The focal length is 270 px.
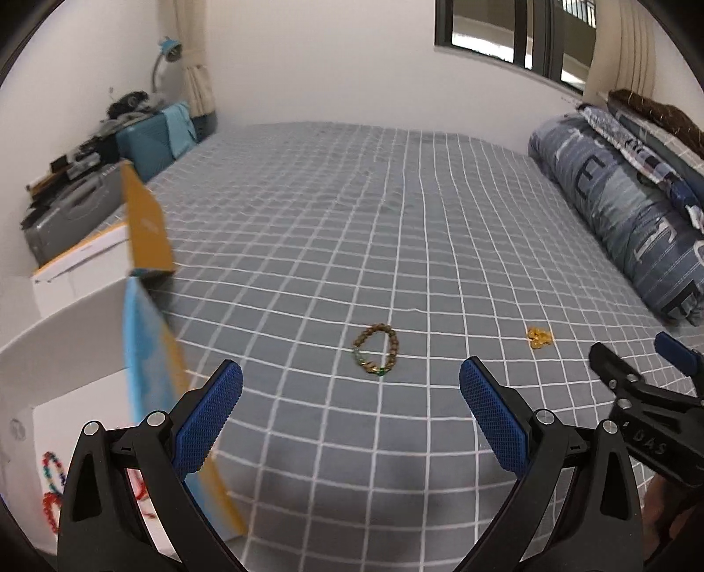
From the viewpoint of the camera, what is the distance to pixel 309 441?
0.716 ft

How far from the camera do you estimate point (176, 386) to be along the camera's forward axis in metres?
0.206

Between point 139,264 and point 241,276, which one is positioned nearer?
point 139,264

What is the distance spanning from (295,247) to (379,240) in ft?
0.485

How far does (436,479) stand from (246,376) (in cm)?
21.6

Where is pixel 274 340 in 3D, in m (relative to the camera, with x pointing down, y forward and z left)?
(0.060, 0.300, 0.086)

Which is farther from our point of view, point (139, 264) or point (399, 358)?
point (399, 358)

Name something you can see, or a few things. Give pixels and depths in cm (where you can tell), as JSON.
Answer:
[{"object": "bed", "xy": [307, 210], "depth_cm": 54.7}, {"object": "brown beaded bracelet", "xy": [375, 348]}, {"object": "white box", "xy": [62, 334]}]

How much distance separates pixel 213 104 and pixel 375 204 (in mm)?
992

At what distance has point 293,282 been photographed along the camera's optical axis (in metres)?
0.377

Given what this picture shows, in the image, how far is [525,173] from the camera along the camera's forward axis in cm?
76.2

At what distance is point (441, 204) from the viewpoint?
596 millimetres

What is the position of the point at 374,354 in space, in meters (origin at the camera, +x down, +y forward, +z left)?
(0.072, 0.293, -0.028)

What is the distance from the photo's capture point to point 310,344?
0.300m

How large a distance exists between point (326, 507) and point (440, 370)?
0.184 metres

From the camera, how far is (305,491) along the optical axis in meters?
0.184

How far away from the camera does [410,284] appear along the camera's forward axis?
1.259 ft

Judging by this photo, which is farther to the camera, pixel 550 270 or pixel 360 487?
pixel 550 270
